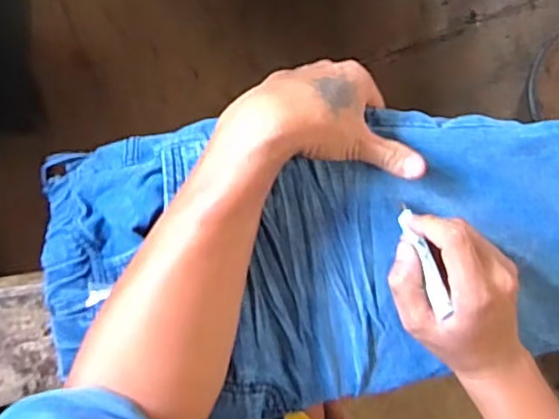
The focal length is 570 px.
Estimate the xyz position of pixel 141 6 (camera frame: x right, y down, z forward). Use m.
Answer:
(-0.303, -0.458, 1.336)

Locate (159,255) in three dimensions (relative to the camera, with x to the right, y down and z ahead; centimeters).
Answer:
(-7.9, 3.0, 40.3)

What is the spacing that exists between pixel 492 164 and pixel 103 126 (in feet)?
3.665

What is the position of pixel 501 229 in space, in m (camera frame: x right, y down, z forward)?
(0.184, 0.017, 0.450)

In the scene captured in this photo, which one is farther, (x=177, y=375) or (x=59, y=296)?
(x=59, y=296)

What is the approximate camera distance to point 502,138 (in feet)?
1.473

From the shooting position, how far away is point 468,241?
37.6 centimetres

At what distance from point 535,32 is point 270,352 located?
1177mm

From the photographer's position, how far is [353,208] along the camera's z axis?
448mm

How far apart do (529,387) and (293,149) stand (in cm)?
25.5

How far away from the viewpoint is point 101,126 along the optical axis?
139.3cm

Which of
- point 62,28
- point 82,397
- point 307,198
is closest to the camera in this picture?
point 82,397

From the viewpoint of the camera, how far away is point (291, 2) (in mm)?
1297

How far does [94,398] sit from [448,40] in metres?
1.162

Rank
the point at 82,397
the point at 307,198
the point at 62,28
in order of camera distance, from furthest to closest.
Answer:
the point at 62,28, the point at 307,198, the point at 82,397

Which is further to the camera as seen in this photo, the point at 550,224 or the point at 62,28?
the point at 62,28

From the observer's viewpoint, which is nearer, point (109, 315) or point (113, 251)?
point (109, 315)

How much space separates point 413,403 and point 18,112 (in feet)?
3.771

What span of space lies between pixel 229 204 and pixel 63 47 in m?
1.123

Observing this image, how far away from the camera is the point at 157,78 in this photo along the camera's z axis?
1.372m

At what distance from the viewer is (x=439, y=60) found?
1301mm

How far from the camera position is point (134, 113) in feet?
4.548

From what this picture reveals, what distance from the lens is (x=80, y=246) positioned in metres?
0.471
